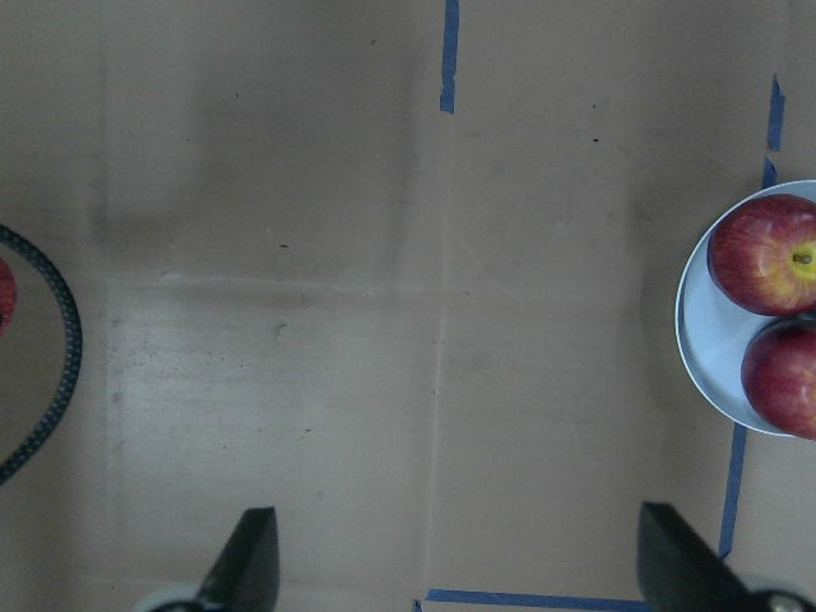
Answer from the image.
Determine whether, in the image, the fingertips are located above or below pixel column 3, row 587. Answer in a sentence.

The fingertips appear above pixel column 3, row 587 in the image.

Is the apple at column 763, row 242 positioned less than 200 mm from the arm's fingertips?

No.

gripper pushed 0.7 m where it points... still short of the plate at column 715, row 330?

No.

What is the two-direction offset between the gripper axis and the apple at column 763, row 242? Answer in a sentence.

To center the apple at column 763, row 242 on the tool axis, the gripper moves 20.2 cm right and 7.6 cm up.

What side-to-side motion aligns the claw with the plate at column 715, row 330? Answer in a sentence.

The side offset from the fingertips to the plate at column 715, row 330 works out to 20.8 cm right.

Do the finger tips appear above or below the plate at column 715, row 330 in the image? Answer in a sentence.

In the image, the finger tips are below the plate at column 715, row 330.

